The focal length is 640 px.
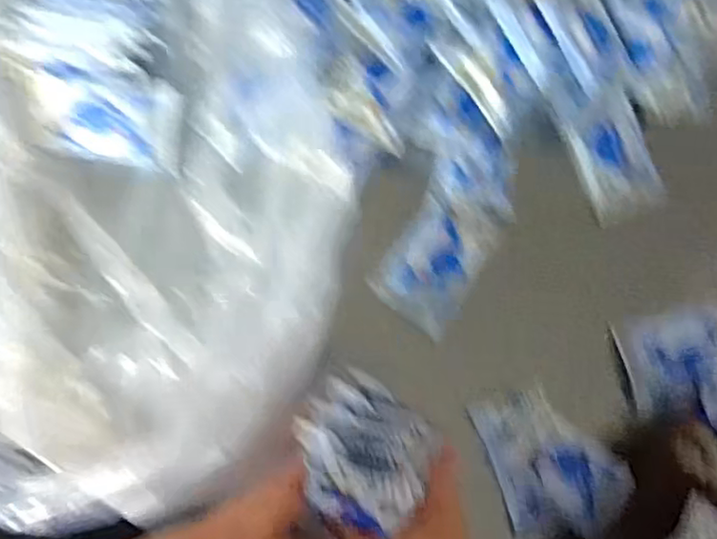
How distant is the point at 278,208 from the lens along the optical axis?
24.67 inches

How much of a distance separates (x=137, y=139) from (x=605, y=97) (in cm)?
50.4

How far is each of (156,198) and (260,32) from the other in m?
0.199

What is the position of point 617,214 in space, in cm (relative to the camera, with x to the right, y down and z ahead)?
(29.8, -6.3, 72.6)

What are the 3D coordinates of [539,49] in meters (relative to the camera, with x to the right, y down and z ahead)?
(0.189, -0.228, 0.665)

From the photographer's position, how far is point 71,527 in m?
0.583

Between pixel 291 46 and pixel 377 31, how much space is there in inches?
3.92

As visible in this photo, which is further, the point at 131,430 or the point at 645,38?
the point at 645,38

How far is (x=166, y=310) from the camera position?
2.131ft

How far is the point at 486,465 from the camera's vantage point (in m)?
0.680

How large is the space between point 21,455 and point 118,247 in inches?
8.48

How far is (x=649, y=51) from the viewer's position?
27.75 inches

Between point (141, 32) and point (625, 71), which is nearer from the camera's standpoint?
point (141, 32)

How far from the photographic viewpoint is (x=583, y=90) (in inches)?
27.24

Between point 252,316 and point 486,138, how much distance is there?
0.996 ft

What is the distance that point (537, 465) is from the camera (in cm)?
65.9

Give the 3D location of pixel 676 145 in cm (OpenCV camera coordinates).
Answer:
(48.6, -18.8, 96.4)

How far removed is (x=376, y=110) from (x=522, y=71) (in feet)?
0.516

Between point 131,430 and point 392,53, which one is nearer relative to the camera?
point 131,430

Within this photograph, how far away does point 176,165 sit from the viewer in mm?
672

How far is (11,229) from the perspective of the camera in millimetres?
643
